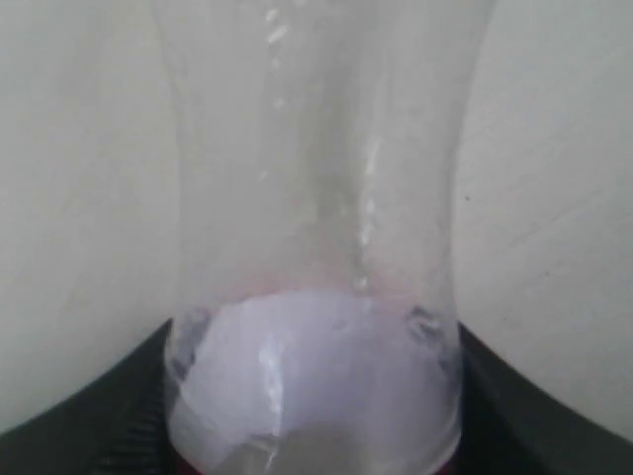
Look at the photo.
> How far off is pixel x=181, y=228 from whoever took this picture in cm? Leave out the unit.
13.4
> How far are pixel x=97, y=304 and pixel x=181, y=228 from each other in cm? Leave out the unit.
3.8
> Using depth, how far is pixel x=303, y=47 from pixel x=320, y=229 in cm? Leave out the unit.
4.6
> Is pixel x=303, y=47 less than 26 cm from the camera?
yes
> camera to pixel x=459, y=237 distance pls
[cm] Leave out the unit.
12.4
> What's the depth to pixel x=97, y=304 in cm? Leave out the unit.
14.6
